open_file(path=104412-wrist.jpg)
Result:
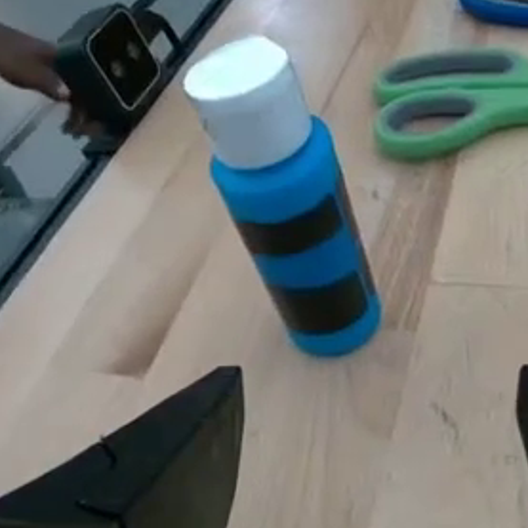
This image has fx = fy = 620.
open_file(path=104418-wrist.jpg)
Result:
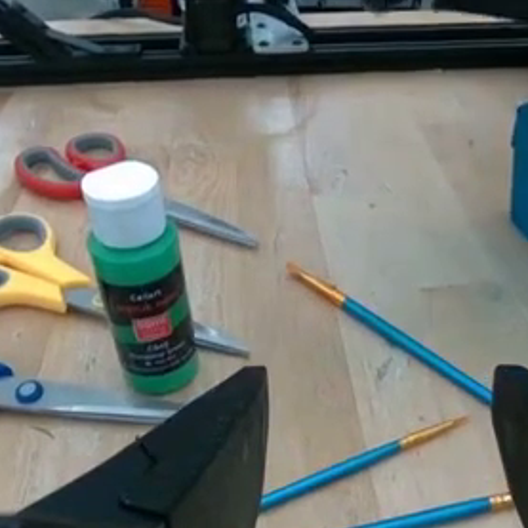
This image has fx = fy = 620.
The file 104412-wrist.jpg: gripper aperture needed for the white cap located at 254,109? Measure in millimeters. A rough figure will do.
25 millimeters
